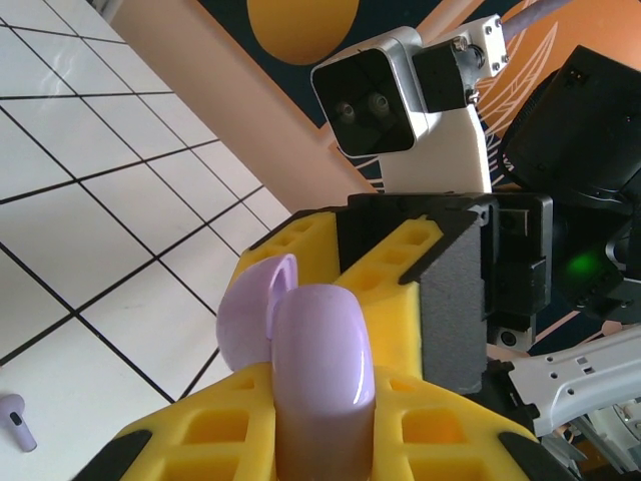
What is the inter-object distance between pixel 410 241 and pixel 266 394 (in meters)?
0.07

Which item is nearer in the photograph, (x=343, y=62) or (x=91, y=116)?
(x=343, y=62)

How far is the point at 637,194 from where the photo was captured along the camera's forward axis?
0.662 ft

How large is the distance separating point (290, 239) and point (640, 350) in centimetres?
38.1

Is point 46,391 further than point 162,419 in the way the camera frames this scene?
Yes

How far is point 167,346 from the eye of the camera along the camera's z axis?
1.052 ft

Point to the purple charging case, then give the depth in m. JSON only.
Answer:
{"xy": [323, 351], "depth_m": 0.072}

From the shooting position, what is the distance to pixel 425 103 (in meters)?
0.15

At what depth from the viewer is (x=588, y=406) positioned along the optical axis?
0.36m

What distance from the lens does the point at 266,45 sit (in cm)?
63.4

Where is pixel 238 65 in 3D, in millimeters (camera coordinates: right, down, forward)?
(-132, -293, 653)

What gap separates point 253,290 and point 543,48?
63.2 centimetres

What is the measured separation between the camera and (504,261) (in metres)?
0.14

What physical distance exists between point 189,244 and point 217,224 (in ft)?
0.21

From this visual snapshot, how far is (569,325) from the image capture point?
0.65 meters

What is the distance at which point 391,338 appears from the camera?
0.10 metres

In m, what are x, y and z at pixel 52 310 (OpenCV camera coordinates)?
(-0.185, 0.047, 0.272)

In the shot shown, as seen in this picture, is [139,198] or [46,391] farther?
[139,198]
